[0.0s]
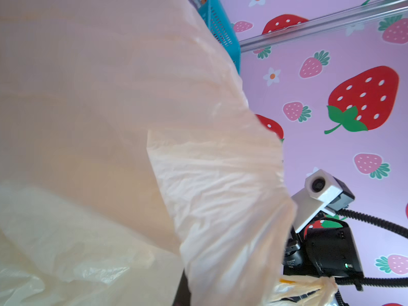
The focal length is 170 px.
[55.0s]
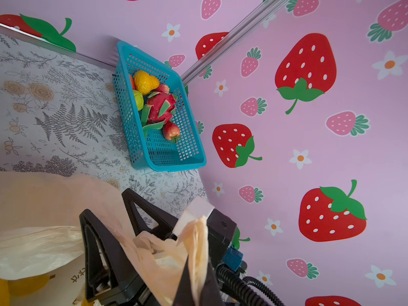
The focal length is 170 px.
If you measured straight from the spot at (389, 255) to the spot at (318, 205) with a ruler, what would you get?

Roughly 0.199 meters in a straight line.

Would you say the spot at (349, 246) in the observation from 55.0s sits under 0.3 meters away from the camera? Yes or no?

No.

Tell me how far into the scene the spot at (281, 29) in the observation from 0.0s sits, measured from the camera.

0.644 meters from the camera.

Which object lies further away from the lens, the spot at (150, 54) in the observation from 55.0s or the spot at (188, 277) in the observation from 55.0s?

the spot at (150, 54) in the observation from 55.0s

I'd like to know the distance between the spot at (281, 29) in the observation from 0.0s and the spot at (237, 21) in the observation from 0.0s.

About 0.178 meters apart.

